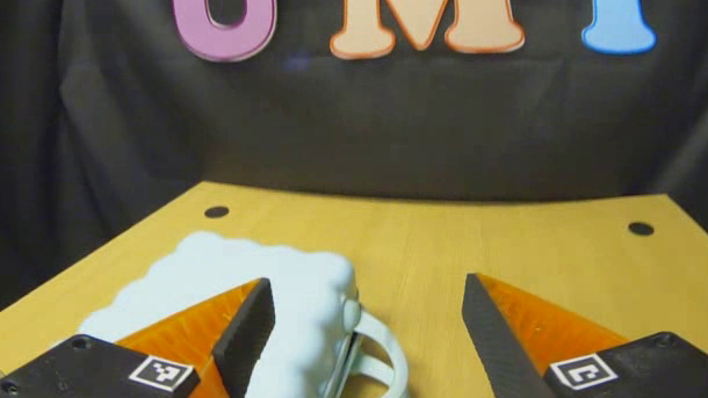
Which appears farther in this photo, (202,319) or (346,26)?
(346,26)

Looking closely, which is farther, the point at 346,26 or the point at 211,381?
the point at 346,26

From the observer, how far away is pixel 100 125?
745 mm

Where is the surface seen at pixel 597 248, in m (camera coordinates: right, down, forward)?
(0.414, 0.122, 0.544)

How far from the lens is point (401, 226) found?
68.5 cm

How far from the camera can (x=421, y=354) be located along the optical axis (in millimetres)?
413

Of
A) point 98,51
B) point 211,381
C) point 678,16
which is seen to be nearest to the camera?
point 211,381

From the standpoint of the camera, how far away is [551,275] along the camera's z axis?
1.686 ft

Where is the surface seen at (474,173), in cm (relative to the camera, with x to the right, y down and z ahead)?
(22.7, -4.9, 67.6)

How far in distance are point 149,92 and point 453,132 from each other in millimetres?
648

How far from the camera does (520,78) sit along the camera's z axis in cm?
56.2

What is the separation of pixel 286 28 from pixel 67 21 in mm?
598

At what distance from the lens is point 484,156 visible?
653 mm

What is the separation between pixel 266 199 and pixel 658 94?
2.874 feet

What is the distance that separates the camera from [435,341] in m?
0.432

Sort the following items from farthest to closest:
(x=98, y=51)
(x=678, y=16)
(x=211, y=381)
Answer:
(x=98, y=51) > (x=678, y=16) > (x=211, y=381)

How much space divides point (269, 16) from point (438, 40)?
298 mm

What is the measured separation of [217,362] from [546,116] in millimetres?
667

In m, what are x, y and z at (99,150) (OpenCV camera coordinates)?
(-0.646, -0.101, 0.776)

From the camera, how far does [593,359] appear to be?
0.075m

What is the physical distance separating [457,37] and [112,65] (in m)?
0.748

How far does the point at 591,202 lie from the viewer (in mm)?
675

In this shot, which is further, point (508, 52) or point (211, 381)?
point (508, 52)
